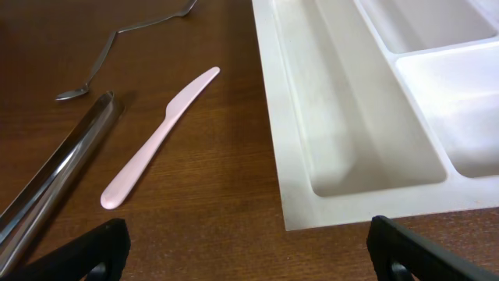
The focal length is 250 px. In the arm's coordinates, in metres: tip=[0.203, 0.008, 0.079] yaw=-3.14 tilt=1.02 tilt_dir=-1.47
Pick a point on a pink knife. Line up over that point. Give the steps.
Pink knife: pixel (120, 186)
Where the gripper would land: (270, 262)
Error right in the picture ≈ -0.128 m
Error up in the picture ≈ 0.059 m
Picture right, in the arm's axes = (cos(yaw), sin(yaw)) = (cos(-3.14), sin(-3.14)) = (-1.000, -0.002)
Picture up, in the arm's axes = (-sin(yaw), cos(yaw)) = (0.002, -1.000)
Move = error right · picture right + error up · picture up = -0.128 · (-1.000, -0.002) + 0.059 · (0.002, -1.000) = (0.128, -0.059) m
Goal = tip + move = (0.203, 0.008) + (0.128, -0.059) = (0.331, -0.051) m
Length of the move = √(0.128² + (-0.059)²) = 0.141 m
Lined up before the move (within 0.02 m)? 0.141 ≥ 0.02, so no
